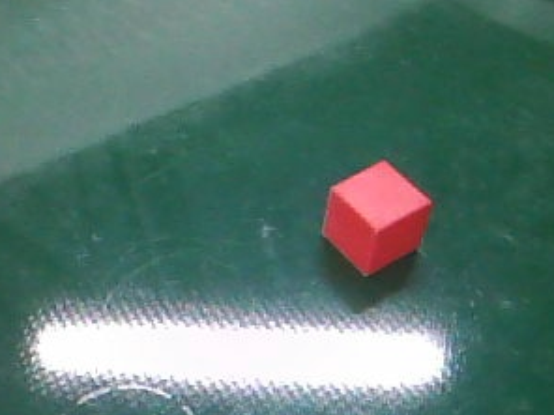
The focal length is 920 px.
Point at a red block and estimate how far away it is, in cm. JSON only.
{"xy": [379, 214], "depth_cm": 43.3}
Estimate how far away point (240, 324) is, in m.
0.435
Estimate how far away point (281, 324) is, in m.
0.436
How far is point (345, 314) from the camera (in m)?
0.439
